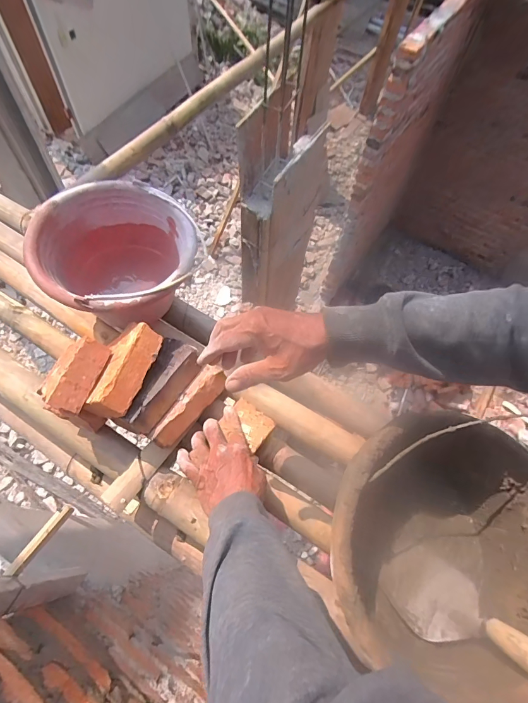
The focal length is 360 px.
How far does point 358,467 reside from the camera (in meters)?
0.40

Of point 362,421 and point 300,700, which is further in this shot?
point 362,421

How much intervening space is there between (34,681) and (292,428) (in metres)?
0.42

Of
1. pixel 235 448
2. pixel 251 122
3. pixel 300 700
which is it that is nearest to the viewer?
pixel 300 700

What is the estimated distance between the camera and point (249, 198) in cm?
92.8

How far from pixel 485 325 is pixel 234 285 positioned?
2.48 m

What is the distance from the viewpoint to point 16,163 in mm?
1225

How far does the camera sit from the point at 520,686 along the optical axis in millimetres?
331

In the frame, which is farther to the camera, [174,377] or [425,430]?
[174,377]

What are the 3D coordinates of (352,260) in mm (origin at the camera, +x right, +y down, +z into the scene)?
(546, -561, 2203)

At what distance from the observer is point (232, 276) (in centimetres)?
272.9

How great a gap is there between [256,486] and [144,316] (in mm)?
375

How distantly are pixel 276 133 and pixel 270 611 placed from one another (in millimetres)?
895

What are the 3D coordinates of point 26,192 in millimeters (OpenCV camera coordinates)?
(-886, -594, 1334)

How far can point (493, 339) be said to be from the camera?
0.34 meters

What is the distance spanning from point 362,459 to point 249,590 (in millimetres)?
189

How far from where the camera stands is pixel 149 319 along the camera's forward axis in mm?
661

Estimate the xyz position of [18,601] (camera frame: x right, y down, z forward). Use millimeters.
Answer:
(-294, 300, 429)

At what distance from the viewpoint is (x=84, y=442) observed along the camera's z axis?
53.8cm

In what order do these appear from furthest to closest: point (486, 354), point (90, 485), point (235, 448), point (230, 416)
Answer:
point (90, 485)
point (230, 416)
point (235, 448)
point (486, 354)

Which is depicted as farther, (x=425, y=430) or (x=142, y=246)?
(x=142, y=246)

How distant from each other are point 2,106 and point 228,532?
1.38m

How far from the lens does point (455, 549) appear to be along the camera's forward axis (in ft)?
1.58
